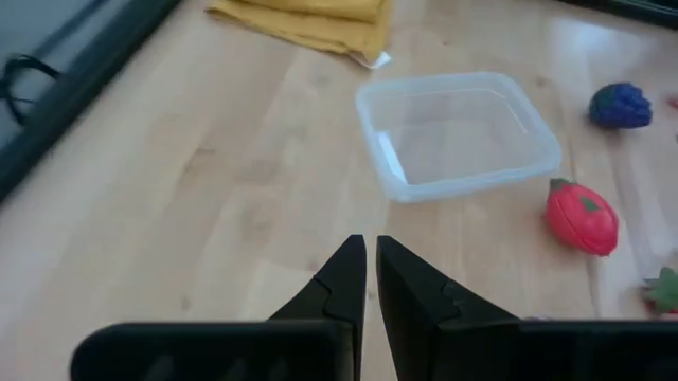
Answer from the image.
### Lateral offset direction of the large red strawberry at pixel (583,221) relative to the TCP: left or right?
Right.

